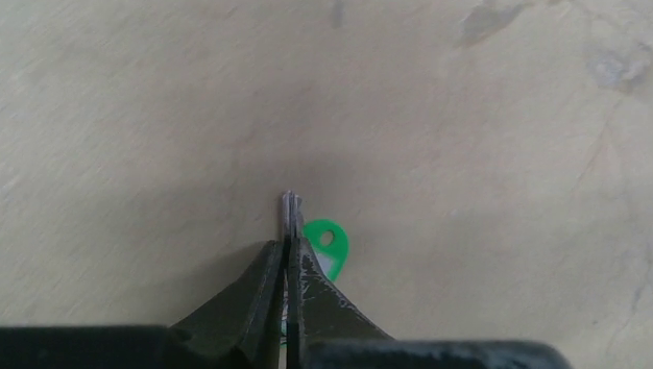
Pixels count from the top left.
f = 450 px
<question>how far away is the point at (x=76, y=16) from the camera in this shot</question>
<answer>0.11 metres.</answer>
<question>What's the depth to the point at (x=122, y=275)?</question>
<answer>0.13 metres.</answer>
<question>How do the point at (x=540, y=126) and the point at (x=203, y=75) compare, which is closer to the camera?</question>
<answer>The point at (x=203, y=75).</answer>
